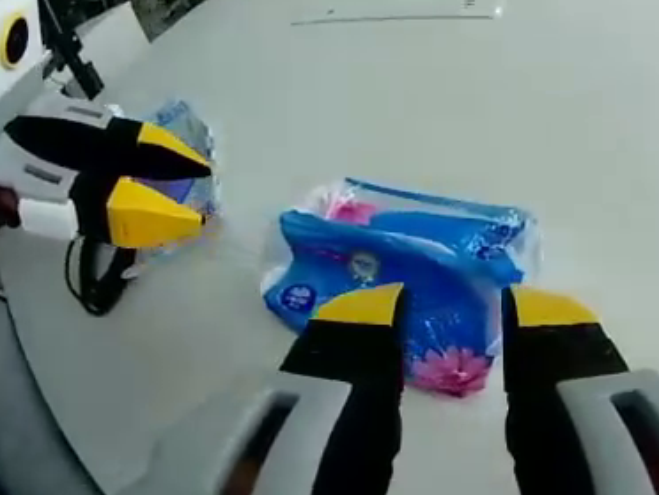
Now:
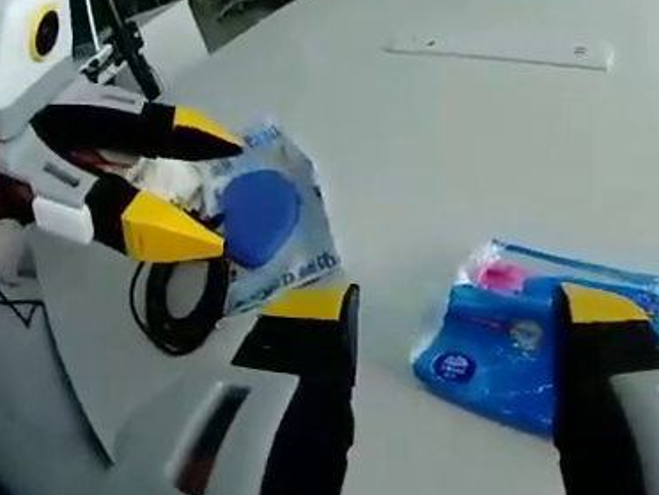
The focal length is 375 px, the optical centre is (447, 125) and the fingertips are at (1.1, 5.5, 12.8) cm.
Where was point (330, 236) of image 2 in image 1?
[214, 188]
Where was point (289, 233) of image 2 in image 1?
[188, 190]
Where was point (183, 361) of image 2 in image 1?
[105, 320]
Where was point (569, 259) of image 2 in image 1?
[424, 195]
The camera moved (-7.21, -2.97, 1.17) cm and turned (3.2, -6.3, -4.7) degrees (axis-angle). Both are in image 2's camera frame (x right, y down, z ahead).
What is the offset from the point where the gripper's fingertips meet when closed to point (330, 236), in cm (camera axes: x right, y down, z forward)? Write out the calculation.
Same point in image 1: (214, 188)
Lens distortion: too large to triangulate
Depth by eye: about 25.0 cm
Right of the camera: about -8.3 cm
Down from the camera: about 7.9 cm
Offset = (right, down, depth) - fingertips = (-8.3, 7.9, 25.0) - (1.1, 5.5, 12.8) = (-9.4, 2.4, 12.2) cm
Is that point where the fingertips would close? no
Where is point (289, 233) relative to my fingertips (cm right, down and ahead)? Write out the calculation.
Same point in image 1: (188, 190)
Lens distortion: too large to triangulate
Depth by eye: about 26.7 cm
Right of the camera: about -12.4 cm
Down from the camera: about 8.5 cm
Offset = (right, down, depth) - fingertips = (-12.4, 8.5, 26.7) - (1.1, 5.5, 12.8) = (-13.5, 3.0, 13.9) cm
Is that point where the fingertips would close? no
